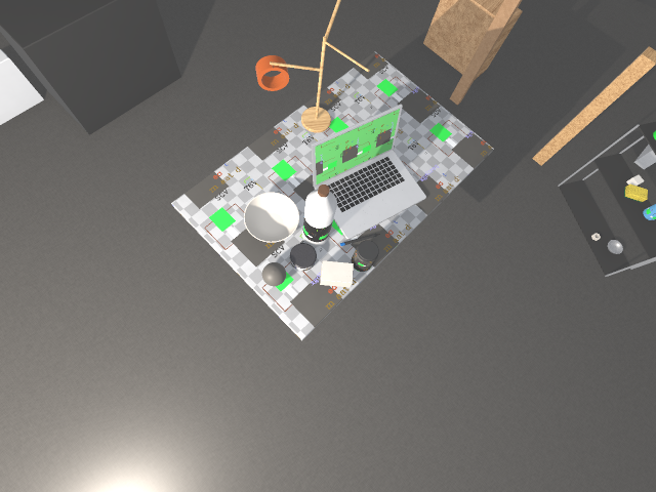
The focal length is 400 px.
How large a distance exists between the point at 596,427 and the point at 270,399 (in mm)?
1683

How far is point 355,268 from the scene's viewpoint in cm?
127.0

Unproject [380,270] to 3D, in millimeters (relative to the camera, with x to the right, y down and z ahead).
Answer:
(297, 136, 2227)

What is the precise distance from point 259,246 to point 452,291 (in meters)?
1.34

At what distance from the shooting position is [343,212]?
1.34 m

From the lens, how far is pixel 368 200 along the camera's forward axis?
136.1 centimetres

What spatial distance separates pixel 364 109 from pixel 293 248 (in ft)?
2.10

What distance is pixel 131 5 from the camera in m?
1.97

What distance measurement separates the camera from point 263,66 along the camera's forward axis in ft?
3.93

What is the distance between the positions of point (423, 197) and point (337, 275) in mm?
439

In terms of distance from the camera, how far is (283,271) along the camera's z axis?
47.09 inches

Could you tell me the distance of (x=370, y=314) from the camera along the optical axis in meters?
2.13

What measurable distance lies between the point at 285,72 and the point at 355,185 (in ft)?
1.39

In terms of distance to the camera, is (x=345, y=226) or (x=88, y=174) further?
(x=88, y=174)

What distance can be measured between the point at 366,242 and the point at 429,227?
126.0 cm

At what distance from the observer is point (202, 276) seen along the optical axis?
6.949 feet

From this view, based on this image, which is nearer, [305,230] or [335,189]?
[305,230]

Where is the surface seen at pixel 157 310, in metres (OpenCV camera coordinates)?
(-0.878, 0.330, 2.036)

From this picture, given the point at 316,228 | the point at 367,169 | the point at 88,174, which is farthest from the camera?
the point at 88,174

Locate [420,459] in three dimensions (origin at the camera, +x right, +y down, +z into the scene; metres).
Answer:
(0.449, 1.034, 1.913)

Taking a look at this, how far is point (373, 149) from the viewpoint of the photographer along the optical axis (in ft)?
4.50

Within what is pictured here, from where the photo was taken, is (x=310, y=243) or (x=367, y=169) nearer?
(x=310, y=243)

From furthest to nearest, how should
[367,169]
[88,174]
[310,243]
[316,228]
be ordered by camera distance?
1. [88,174]
2. [367,169]
3. [310,243]
4. [316,228]
